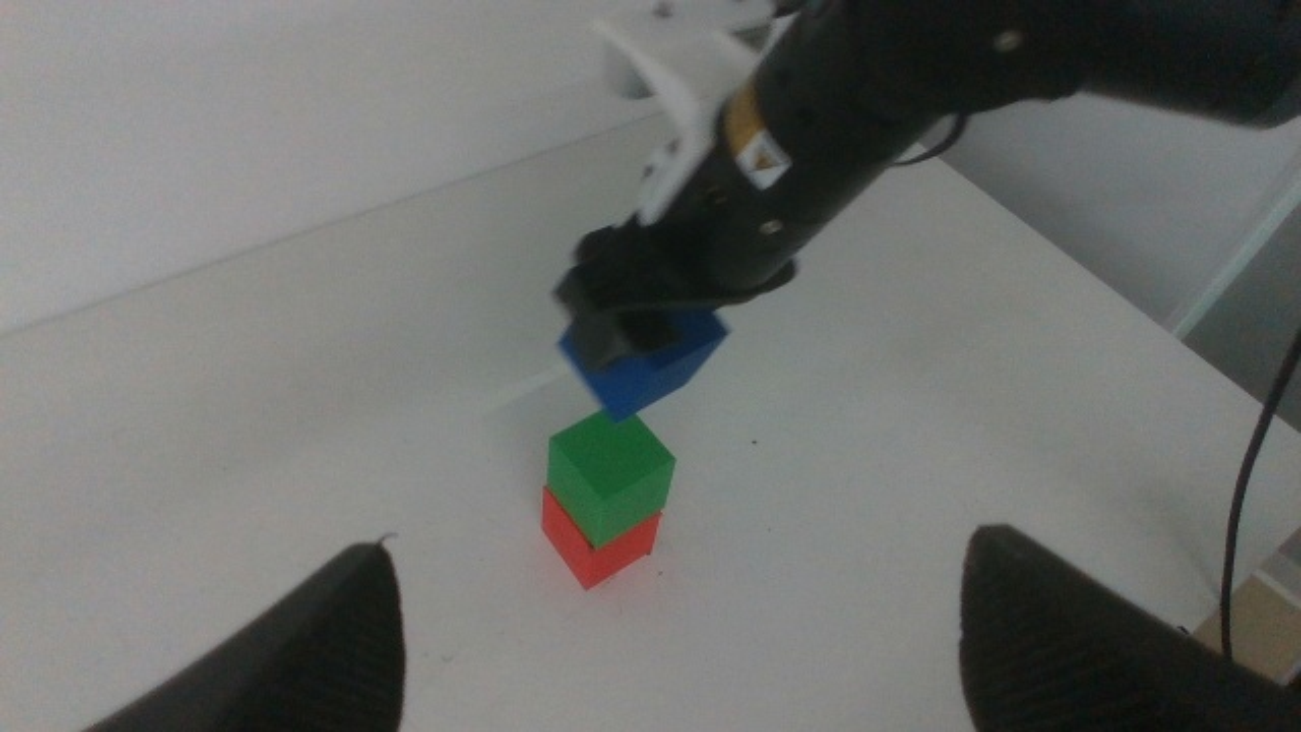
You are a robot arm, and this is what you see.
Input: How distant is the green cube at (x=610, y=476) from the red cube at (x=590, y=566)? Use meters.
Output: Around 0.077 metres.
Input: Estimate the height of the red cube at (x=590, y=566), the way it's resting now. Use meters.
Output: Around 0.044 metres.
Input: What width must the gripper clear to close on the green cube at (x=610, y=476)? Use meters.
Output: Around 0.067 metres.
